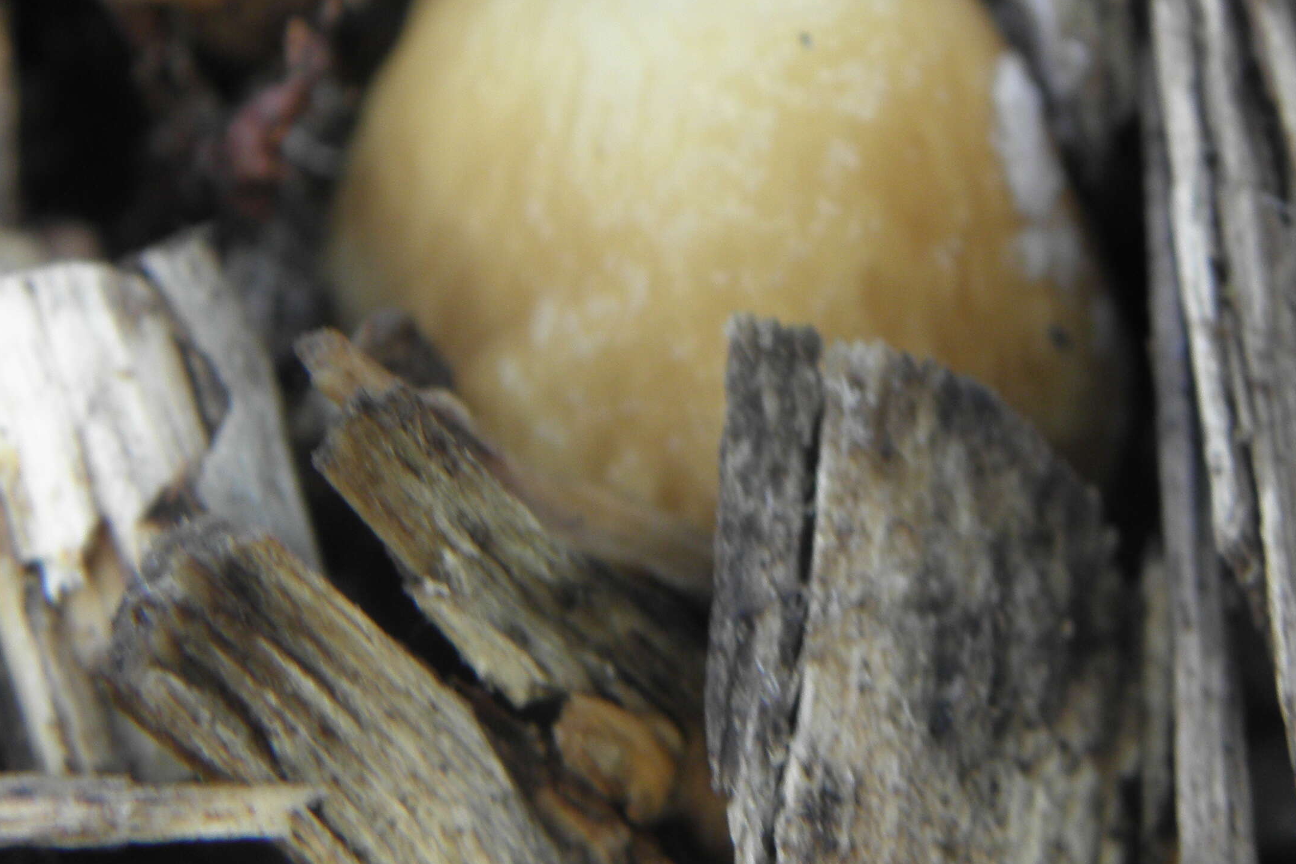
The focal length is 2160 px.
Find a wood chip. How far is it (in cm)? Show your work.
Position in the image: (84, 458)
Endpoints: (46, 767), (108, 267)
Size in pixels = √((108 − 46)² + (767 − 267)²) = 504 px
True size ≈ 1.5 cm
Depth = focal length × true size ÷ size in pixels = 2160 × 1.5 ÷ 504 = 6.4 cm
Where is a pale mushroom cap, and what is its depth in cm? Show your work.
Position in the image: (709, 158)
Endpoints: (367, 101), (1087, 236)
Size in pixels = √((1087 − 367)² + (236 − 101)²) = 733 px
True size ≈ 2.4 cm
Depth = focal length × true size ÷ size in pixels = 2160 × 2.4 ÷ 733 = 7.1 cm
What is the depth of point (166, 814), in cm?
5.8
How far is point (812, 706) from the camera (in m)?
0.058
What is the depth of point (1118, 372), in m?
0.073
